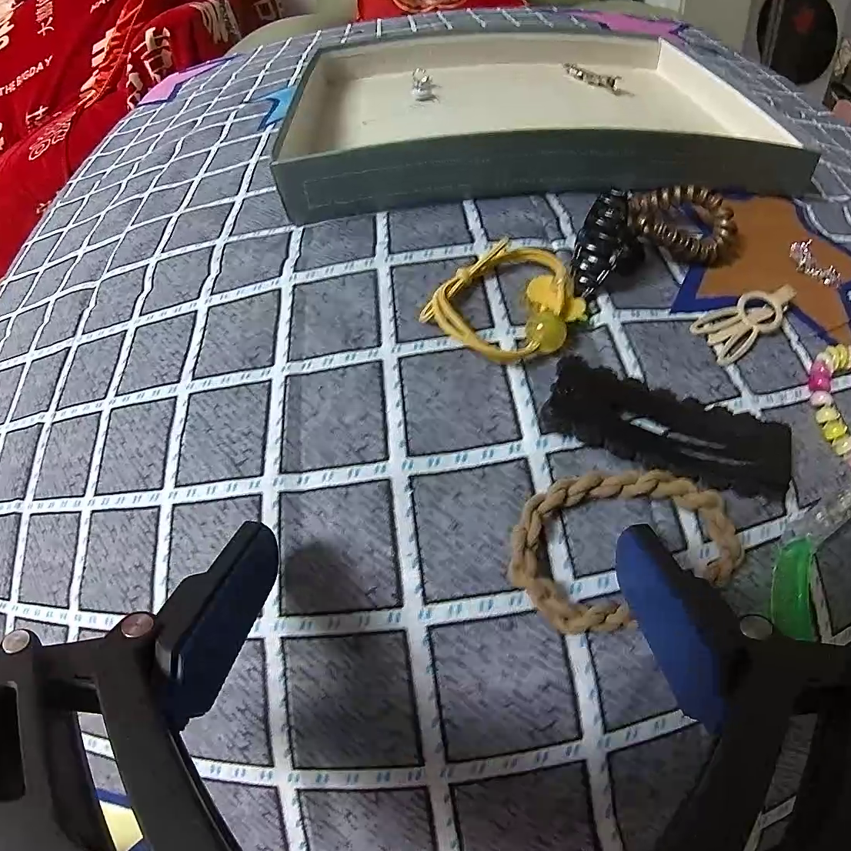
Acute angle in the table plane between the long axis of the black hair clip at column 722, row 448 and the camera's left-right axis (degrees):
23
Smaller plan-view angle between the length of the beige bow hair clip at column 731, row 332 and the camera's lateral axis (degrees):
21
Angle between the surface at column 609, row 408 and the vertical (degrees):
79
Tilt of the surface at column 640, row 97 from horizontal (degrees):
1
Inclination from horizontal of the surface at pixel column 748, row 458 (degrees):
12
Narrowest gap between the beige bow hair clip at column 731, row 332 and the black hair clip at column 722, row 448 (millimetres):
23
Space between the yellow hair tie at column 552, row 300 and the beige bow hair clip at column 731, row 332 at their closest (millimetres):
42
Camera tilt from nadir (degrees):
30
